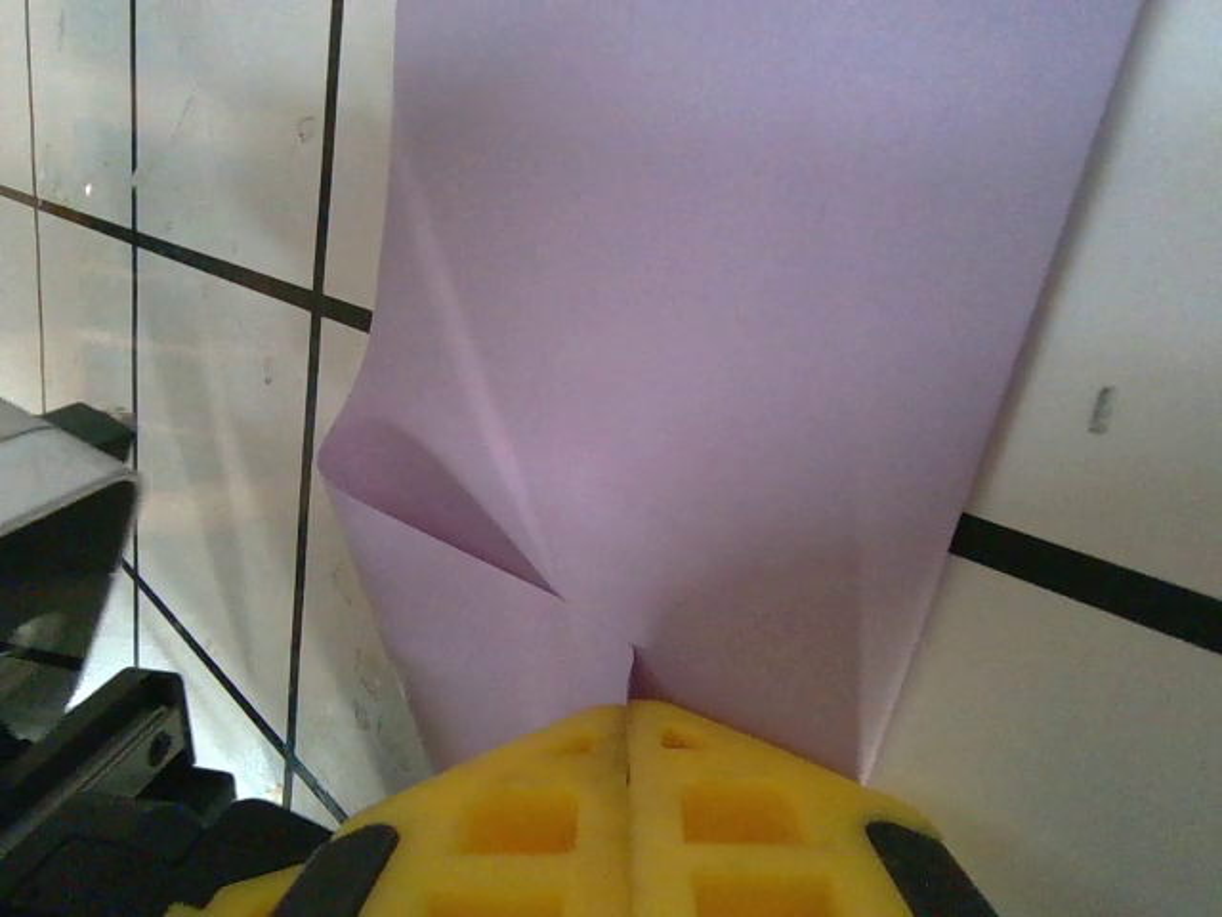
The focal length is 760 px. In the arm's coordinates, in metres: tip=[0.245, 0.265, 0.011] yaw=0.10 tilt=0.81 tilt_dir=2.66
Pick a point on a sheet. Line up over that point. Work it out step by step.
Sheet: pixel (764, 325)
Spot straight below the gripper: (645, 736)
Gap right in the picture ≈ 0.019 m
Gap up in the picture ≈ 0.049 m
Picture right, in the arm's axes = (cos(yaw), sin(yaw)) = (cos(0.10), sin(0.10)) = (0.995, 0.100)
Picture up, in the arm's axes = (-sin(yaw), cos(yaw)) = (-0.100, 0.995)
Move = gap right × picture right + gap up × picture up = 0.019 × (0.995, 0.100) + 0.049 × (-0.100, 0.995) = (0.014, 0.051) m
Goal = tip + move = (0.245, 0.265) + (0.014, 0.051) = (0.259, 0.316) m
Distance to move = √(0.014² + 0.051²) = 0.053 m
Lined up before moving (within 0.02 m)? 0.053 ≥ 0.02, so no
